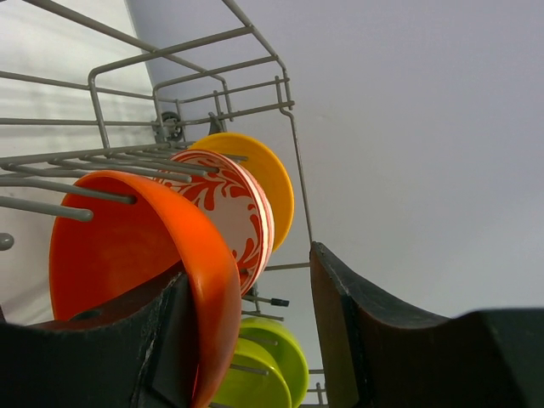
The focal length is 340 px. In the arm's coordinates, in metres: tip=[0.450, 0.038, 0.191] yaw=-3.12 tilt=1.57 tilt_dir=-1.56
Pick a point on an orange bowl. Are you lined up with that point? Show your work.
Orange bowl: pixel (103, 257)
Spot straight below the gripper: (82, 283)
Gap right in the picture ≈ -0.001 m
Gap up in the picture ≈ 0.014 m
Picture right, in the arm's axes = (cos(yaw), sin(yaw)) = (cos(-3.12), sin(-3.12)) = (-1.000, -0.022)
Picture up, in the arm's axes = (-sin(yaw), cos(yaw)) = (0.022, -1.000)
Move = gap right × picture right + gap up × picture up = -0.001 × (-1.000, -0.022) + 0.014 × (0.022, -1.000) = (0.001, -0.014) m
Goal = tip + move = (0.450, 0.038) + (0.001, -0.014) = (0.451, 0.024) m
Distance to move = √(0.001² + (-0.014)²) = 0.014 m
Lined up (within 0.02 m)? 0.014 < 0.02, so yes
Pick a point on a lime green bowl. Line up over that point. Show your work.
Lime green bowl: pixel (287, 354)
Spot straight below the gripper: (82, 283)
Gap right in the picture ≈ 0.217 m
Gap up in the picture ≈ 0.018 m, ignoring height (the point only appears below the landing spot because of the viewpoint)
Picture right, in the arm's axes = (cos(yaw), sin(yaw)) = (cos(-3.12), sin(-3.12)) = (-1.000, -0.022)
Picture up, in the arm's axes = (-sin(yaw), cos(yaw)) = (0.022, -1.000)
Move = gap right × picture right + gap up × picture up = 0.217 × (-1.000, -0.022) + 0.018 × (0.022, -1.000) = (-0.217, -0.023) m
Goal = tip + move = (0.450, 0.038) + (-0.217, -0.023) = (0.233, 0.015) m
Distance to move = √((-0.217)² + (-0.023)²) = 0.218 m
Lined up to begin with (within 0.02 m)? 0.218 ≥ 0.02, so no
